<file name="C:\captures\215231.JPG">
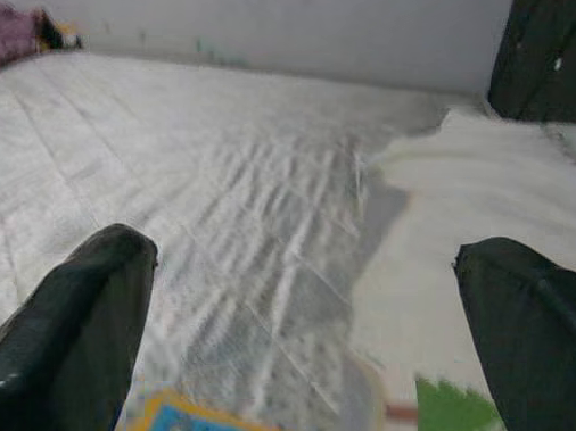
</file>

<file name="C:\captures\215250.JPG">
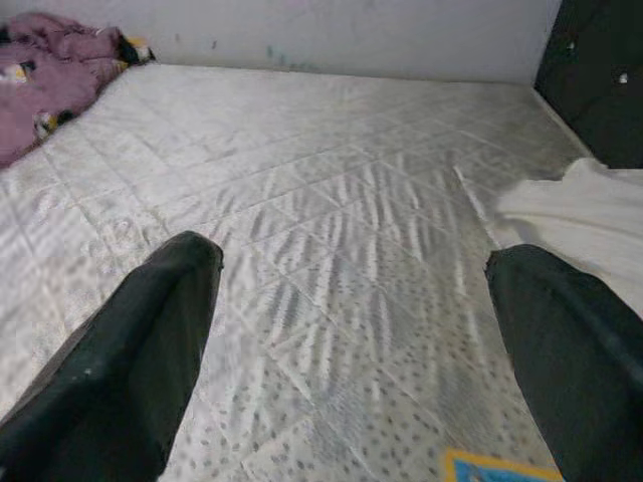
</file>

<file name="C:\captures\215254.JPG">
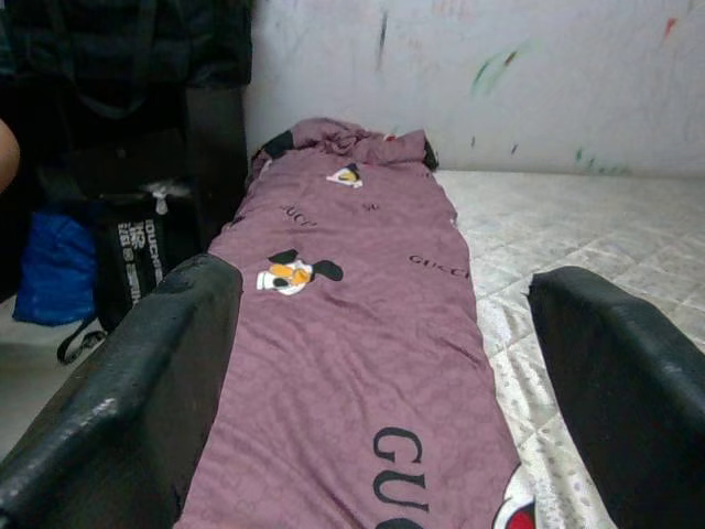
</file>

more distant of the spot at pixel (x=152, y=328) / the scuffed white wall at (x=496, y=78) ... scuffed white wall at (x=496, y=78)
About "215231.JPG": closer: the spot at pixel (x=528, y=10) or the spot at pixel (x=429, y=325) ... spot at pixel (x=429, y=325)
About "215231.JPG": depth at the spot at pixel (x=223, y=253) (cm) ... 55
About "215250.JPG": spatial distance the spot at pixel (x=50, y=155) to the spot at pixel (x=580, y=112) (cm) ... 128
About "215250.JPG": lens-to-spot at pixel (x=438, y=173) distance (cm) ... 90
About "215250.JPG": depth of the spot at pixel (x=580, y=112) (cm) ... 103
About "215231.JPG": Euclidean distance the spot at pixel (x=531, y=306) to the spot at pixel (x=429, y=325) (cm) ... 21
